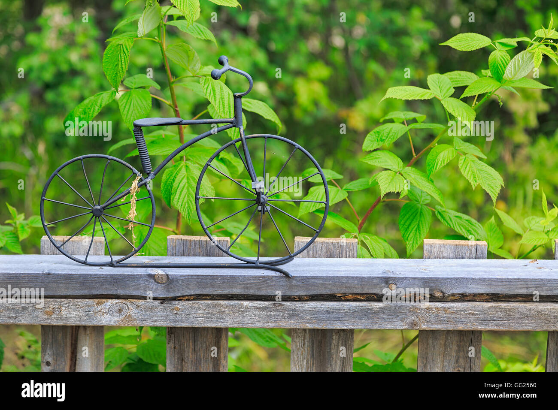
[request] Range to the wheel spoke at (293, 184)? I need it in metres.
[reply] The range from the camera to the wheel spoke at (293, 184) is 0.946m.
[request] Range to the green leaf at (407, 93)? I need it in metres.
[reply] The range from the camera to the green leaf at (407, 93) is 1.008m.
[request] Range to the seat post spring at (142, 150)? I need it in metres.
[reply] The range from the camera to the seat post spring at (142, 150) is 0.928m.
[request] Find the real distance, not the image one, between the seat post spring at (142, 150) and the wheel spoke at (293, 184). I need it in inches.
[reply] The 3D distance between the seat post spring at (142, 150) and the wheel spoke at (293, 184) comes to 7.7in.
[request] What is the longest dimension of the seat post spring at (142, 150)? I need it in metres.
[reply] The longest side of the seat post spring at (142, 150) is approximately 0.061m.
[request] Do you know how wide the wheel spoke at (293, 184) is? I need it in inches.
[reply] Side to side, the width of the wheel spoke at (293, 184) is about 0.1in.
